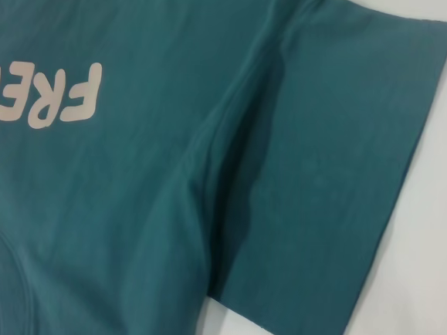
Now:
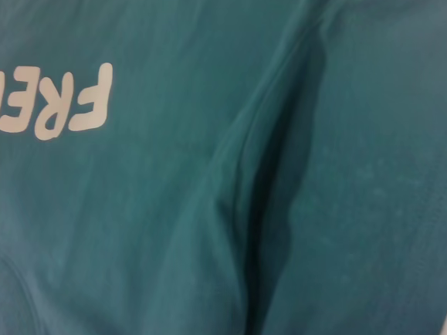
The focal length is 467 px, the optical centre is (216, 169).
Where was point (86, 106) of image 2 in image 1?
[77, 100]
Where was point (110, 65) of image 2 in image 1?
[99, 64]
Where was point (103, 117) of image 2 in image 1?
[92, 110]
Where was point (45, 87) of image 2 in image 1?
[38, 81]
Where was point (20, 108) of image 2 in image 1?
[14, 99]
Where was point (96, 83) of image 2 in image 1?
[86, 80]
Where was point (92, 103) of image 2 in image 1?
[82, 98]
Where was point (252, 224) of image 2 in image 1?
[218, 204]
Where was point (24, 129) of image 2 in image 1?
[18, 118]
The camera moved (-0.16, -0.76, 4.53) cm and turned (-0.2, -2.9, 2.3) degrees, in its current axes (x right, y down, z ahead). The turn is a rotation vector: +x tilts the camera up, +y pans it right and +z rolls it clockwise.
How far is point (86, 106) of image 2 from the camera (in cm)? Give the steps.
In image 1: (77, 100)
Lens distortion: small
Corrected for the turn = (77, 100) rotated by (0.2, 2.9, -2.3) degrees = (100, 104)
Shift in x = 100 - 86 = 14 px
Pixels from centre = 100 - 216 = -116 px
Depth = (focal length * move right - pixels from centre * move ahead) / shift = (467 * (-0.16) - (-116) * 4.53) / 14 = (-74.72 - (-525.48)) / 14 = 450.76 / 14 = 32.2 cm
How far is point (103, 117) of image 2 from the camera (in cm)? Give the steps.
In image 1: (92, 110)
Lens distortion: small
Corrected for the turn = (92, 110) rotated by (0.2, 2.9, -2.3) degrees = (115, 114)
Shift in x = 115 - 103 = 12 px
Pixels from centre = 115 - 216 = -101 px
Depth = (focal length * move right - pixels from centre * move ahead) / shift = (467 * (-0.16) - (-101) * 4.53) / 12 = (-74.72 - (-457.53)) / 12 = 382.81 / 12 = 31.9 cm
